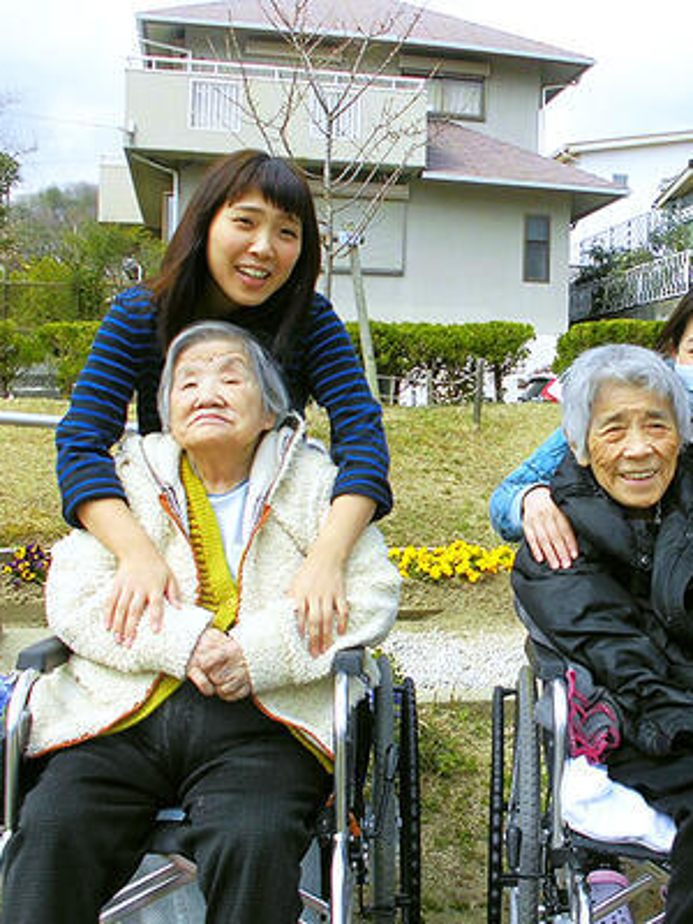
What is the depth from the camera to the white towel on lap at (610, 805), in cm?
178.4
